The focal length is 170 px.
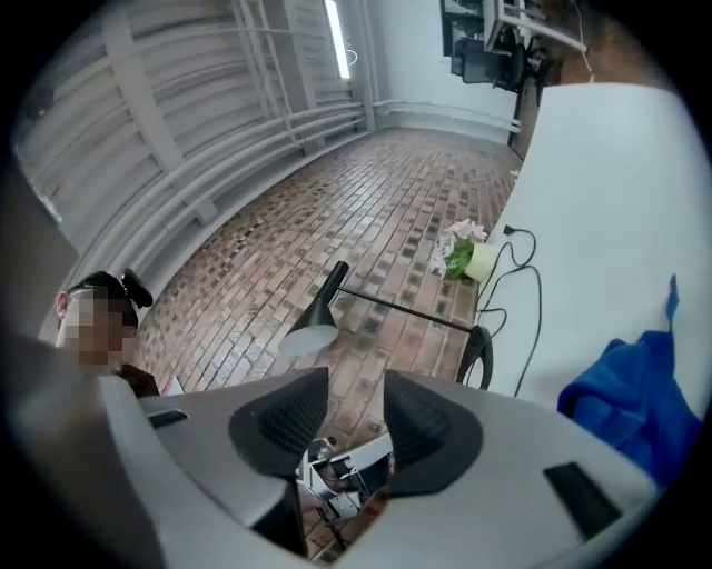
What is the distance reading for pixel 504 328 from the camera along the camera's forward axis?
0.874 ft

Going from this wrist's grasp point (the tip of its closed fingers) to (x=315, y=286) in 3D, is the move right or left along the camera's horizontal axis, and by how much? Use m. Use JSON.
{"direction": "left", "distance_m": 0.136}

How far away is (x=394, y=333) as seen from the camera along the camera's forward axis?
473 mm

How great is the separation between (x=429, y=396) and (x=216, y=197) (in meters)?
2.11

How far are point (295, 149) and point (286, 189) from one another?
1226 millimetres

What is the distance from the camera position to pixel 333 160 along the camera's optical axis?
144.8cm

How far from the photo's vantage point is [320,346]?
1.476 feet

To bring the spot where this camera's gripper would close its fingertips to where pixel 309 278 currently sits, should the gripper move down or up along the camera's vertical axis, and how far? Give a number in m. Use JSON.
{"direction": "up", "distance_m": 0.071}

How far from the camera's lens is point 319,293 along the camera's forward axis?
0.47 meters

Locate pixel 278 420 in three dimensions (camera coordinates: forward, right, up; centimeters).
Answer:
(6.1, -3.5, -6.4)

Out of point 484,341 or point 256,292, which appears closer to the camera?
point 484,341

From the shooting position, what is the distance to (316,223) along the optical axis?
0.83 meters

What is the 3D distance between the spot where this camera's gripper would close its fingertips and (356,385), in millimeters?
373

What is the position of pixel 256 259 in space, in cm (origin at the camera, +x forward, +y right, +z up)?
(74.7, -47.7, 11.5)

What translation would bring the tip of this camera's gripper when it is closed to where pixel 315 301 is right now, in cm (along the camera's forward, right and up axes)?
(34.1, -9.8, 0.2)

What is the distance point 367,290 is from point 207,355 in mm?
670

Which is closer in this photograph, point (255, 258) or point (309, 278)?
point (309, 278)

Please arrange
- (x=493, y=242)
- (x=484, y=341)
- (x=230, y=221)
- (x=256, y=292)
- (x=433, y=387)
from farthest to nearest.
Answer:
(x=230, y=221) → (x=256, y=292) → (x=493, y=242) → (x=484, y=341) → (x=433, y=387)

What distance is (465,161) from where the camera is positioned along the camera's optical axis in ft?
3.91

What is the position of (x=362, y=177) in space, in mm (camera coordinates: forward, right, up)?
(1101, 59, 773)

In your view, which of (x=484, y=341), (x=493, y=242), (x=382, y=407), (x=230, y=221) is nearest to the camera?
(x=484, y=341)

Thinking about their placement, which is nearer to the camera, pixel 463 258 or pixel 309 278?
pixel 463 258

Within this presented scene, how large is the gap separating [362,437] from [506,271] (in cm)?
54.7

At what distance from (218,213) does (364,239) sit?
1419 mm

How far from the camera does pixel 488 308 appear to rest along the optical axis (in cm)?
37.3

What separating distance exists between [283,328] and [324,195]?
87.3 cm

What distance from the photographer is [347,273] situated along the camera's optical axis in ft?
2.03
